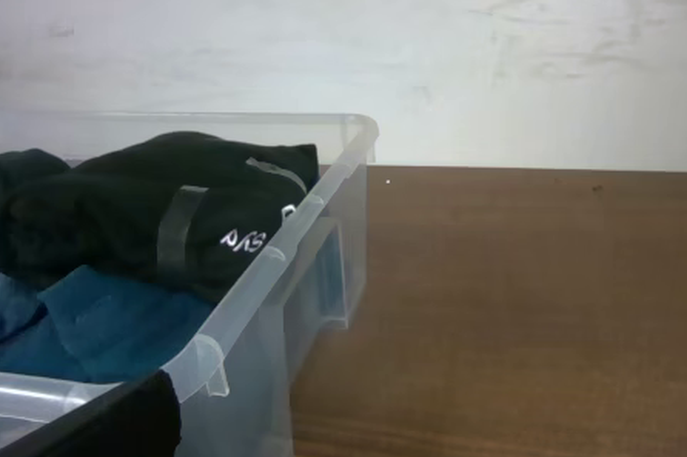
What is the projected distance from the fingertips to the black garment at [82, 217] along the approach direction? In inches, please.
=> That'd be 5.4 inches.
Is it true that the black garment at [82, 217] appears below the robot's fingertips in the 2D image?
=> No.
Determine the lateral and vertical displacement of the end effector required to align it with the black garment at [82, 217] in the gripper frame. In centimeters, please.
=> Go 15.6 centimeters to the left and 2.7 centimeters down.
